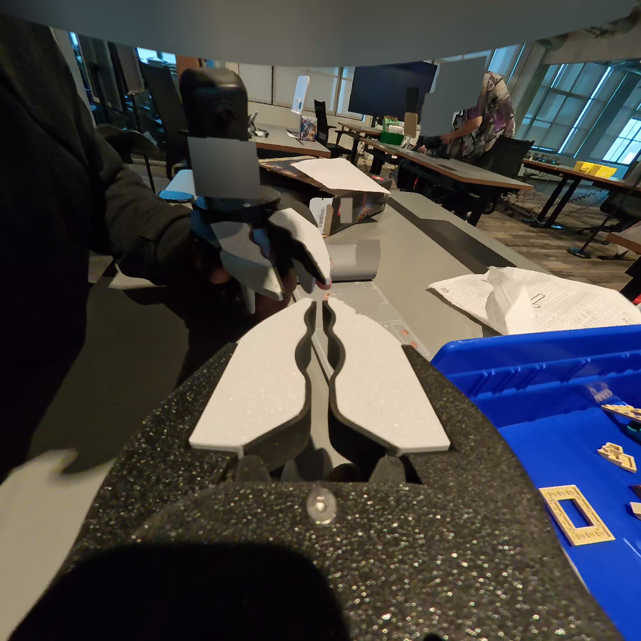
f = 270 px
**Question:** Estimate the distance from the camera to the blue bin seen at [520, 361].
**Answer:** 18.1cm.

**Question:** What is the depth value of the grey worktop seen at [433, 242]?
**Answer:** 57.5cm.

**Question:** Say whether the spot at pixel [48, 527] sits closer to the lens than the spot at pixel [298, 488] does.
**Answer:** No.

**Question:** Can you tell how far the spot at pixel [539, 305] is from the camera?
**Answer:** 34.3cm.

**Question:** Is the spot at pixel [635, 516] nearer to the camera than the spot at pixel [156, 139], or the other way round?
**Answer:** The spot at pixel [635, 516].

